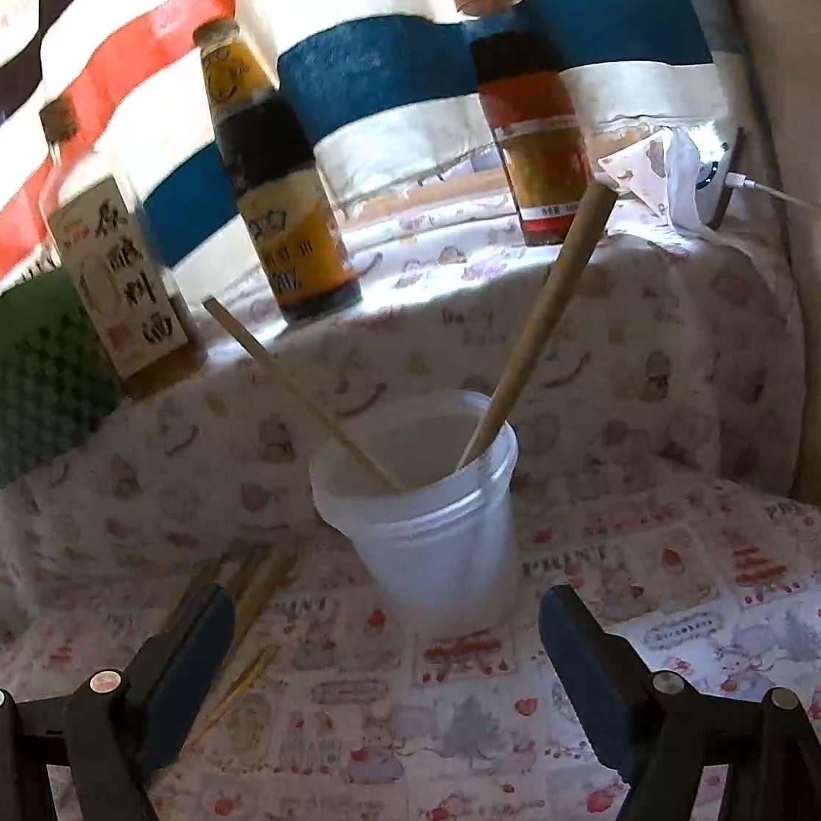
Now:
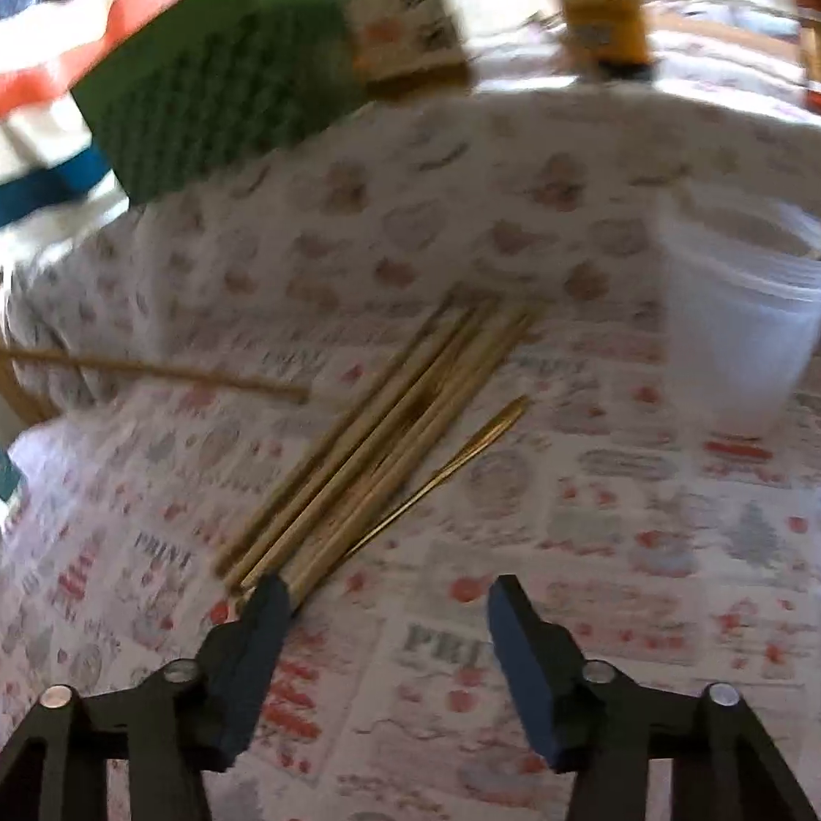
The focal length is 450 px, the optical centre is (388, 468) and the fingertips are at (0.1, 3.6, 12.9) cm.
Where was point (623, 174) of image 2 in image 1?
[327, 415]
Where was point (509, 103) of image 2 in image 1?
[220, 380]
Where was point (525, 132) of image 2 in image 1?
[235, 406]
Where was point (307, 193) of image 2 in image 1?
[101, 483]
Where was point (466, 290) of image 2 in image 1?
[242, 543]
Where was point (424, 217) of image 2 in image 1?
[184, 495]
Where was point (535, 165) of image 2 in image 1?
[252, 432]
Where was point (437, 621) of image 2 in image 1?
out of view
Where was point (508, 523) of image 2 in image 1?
[252, 755]
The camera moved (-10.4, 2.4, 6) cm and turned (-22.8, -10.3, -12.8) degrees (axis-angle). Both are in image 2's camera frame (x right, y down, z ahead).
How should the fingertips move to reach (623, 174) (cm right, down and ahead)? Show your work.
In image 1: (327, 415)
Lens distortion: too large to triangulate
Depth ≈ 18.9 cm
Right of the camera ≈ 13.4 cm
Down from the camera ≈ -16.7 cm
Offset = (right, down, depth) − fingertips = (13.4, -16.7, 18.9) − (0.1, 3.6, 12.9) = (13.3, -20.3, 6.0) cm
Between the fingers? no
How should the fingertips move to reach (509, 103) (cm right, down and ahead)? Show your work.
In image 1: (220, 380)
Lens distortion: too large to triangulate
Depth ≈ 18.0 cm
Right of the camera ≈ 6.7 cm
Down from the camera ≈ -20.1 cm
Offset = (right, down, depth) − fingertips = (6.7, -20.1, 18.0) − (0.1, 3.6, 12.9) = (6.6, -23.7, 5.1) cm
Between the fingers? no
